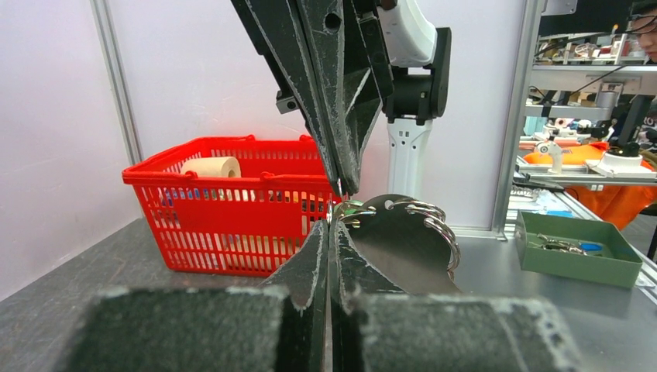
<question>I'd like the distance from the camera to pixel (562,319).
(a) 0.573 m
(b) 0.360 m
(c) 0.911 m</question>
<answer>a</answer>
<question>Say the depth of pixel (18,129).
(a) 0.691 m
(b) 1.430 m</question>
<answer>a</answer>
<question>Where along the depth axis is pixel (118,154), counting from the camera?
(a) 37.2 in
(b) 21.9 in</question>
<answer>a</answer>
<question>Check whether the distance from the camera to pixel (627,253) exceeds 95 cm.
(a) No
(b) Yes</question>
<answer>a</answer>
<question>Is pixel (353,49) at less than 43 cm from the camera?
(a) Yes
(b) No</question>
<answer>a</answer>
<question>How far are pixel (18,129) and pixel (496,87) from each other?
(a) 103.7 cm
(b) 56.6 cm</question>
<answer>a</answer>
